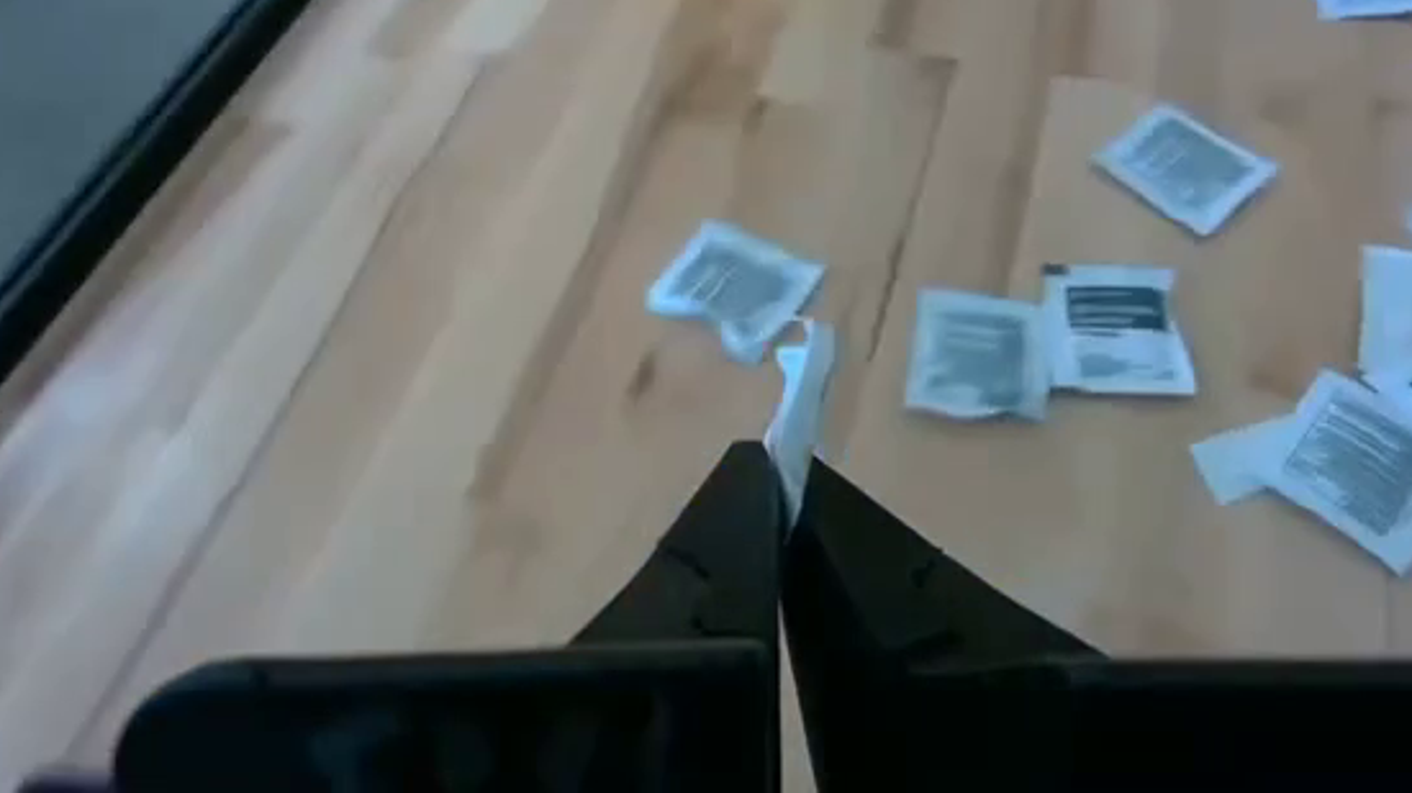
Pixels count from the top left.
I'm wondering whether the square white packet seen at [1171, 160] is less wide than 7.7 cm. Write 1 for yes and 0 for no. 1
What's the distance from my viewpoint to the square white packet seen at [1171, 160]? ~35.0 cm.
